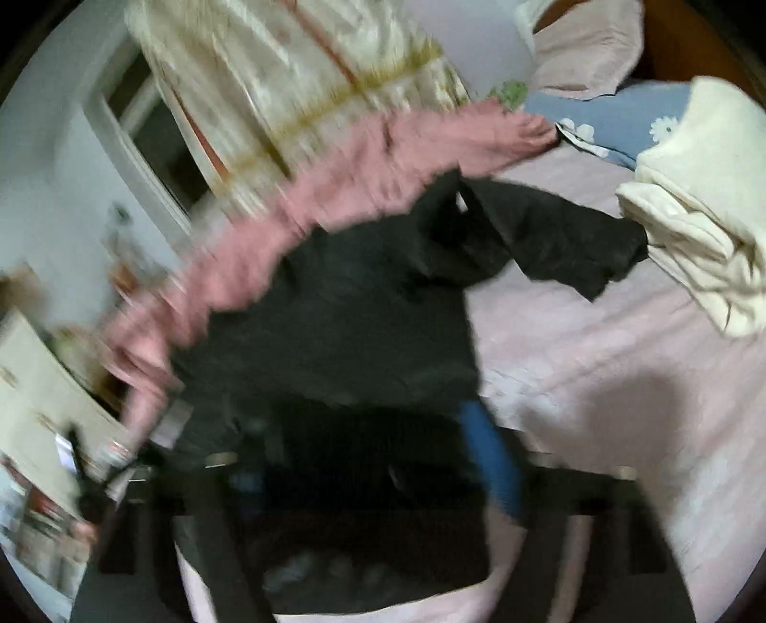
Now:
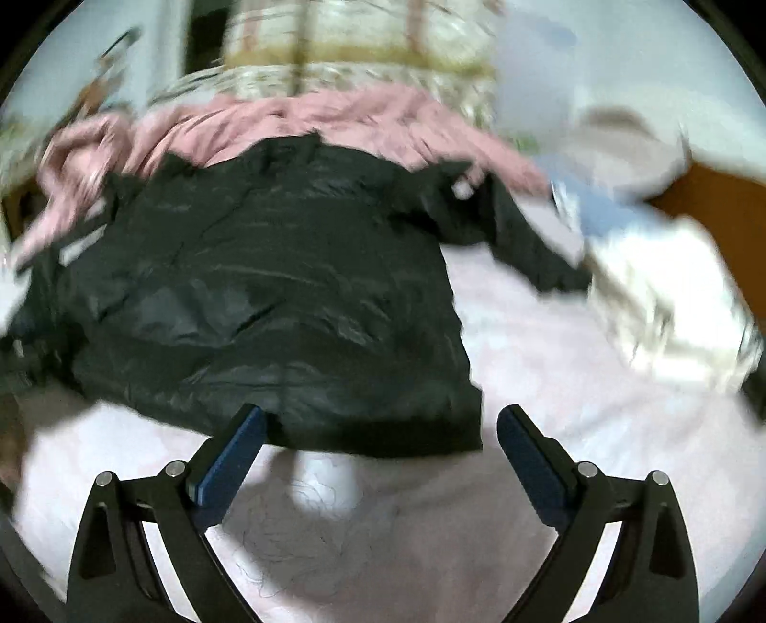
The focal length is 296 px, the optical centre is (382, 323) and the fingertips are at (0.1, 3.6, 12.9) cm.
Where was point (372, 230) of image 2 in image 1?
[396, 312]
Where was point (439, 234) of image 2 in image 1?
[455, 284]
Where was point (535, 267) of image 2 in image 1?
[573, 260]
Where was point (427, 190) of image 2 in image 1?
[415, 246]
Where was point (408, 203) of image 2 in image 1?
[406, 271]
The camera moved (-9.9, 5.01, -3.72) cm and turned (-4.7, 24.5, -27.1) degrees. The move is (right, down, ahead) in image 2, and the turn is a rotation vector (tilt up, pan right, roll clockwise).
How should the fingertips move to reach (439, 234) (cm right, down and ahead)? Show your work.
In image 1: (455, 284)
Lens distortion: small
Corrected for the turn = (455, 284) rotated by (4.7, -24.5, 27.1) degrees = (347, 269)
Shift in x = 347 - 439 = -92 px
Pixels from centre = 347 - 382 = -35 px
Depth = (focal length * move right - pixels from centre * move ahead) / shift = (296 * (-9.9) - (-35) * (-3.72)) / (-92) = (-2930.4 - 130.2) / (-92) = -3060.6 / (-92) = 33.3 cm
Right of the camera: about 6.7 cm
Down from the camera: about -10.5 cm
Offset = (right, down, depth) - fingertips = (6.7, -10.5, 33.3) - (0.1, 3.6, 12.9) = (6.6, -14.1, 20.4) cm
Between the fingers? no
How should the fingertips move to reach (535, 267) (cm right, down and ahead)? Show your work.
In image 1: (573, 260)
Lens distortion: significant, but it mostly cancels in the depth
Corrected for the turn = (573, 260) rotated by (4.7, -24.5, 27.1) degrees = (441, 301)
Shift in x = 441 - 535 = -94 px
Pixels from centre = 441 - 382 = 59 px
Depth = (focal length * move right - pixels from centre * move ahead) / shift = (296 * (-9.9) - 59 * (-3.72)) / (-94) = (-2930.4 - (-219.48)) / (-94) = -2710.92 / (-94) = 28.8 cm
Right of the camera: about 16.8 cm
Down from the camera: about -6.1 cm
Offset = (right, down, depth) - fingertips = (16.8, -6.1, 28.8) - (0.1, 3.6, 12.9) = (16.7, -9.7, 15.9) cm
Between the fingers? no
